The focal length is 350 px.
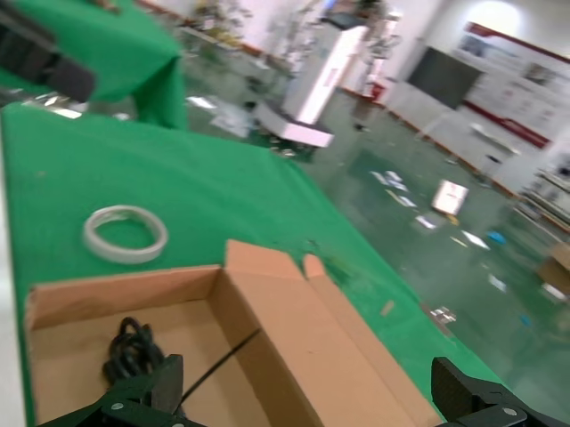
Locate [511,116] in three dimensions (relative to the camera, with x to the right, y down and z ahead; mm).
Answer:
(3149, -1399, 4838)

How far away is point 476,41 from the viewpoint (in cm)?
503.0

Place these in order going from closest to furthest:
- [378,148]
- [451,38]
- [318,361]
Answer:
[318,361] < [378,148] < [451,38]

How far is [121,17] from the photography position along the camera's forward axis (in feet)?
3.674

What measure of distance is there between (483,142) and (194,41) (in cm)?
440.3

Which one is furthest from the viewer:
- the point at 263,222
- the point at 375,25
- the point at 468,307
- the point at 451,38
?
the point at 451,38

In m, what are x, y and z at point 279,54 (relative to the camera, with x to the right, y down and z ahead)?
(-0.109, -2.297, 4.947)

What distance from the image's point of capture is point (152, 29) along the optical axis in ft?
3.900

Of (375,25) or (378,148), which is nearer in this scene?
(375,25)

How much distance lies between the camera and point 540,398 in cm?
183.8

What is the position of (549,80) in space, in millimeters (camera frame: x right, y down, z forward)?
(3463, -1784, 4540)

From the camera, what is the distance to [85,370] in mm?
281

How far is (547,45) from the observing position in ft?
14.997

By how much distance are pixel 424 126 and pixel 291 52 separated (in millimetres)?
2387

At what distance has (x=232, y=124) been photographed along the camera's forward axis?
294.7 cm

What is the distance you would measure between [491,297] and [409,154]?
2762 mm

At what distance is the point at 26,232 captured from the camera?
1.184ft

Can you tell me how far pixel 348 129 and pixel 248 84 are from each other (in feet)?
4.634

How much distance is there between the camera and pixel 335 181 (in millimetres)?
3038

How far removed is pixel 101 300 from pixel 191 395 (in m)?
0.118

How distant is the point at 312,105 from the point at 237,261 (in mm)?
2718

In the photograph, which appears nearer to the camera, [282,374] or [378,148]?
[282,374]

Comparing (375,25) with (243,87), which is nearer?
(375,25)
